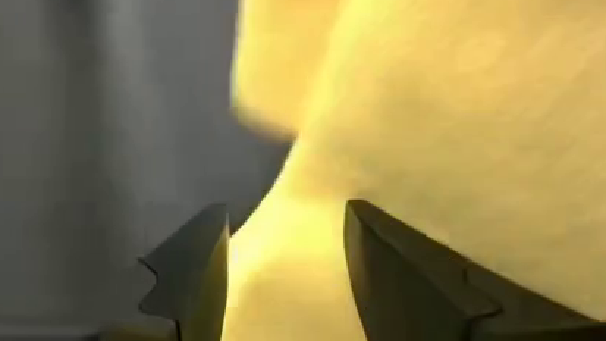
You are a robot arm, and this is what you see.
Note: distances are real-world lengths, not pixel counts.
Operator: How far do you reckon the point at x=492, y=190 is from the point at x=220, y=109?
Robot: 13.5 cm
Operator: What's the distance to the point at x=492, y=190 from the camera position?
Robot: 10.1 cm
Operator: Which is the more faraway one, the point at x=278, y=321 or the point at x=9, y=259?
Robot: The point at x=9, y=259
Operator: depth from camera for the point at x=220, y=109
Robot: 20.9 cm
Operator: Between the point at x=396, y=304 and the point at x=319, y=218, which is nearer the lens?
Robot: The point at x=396, y=304
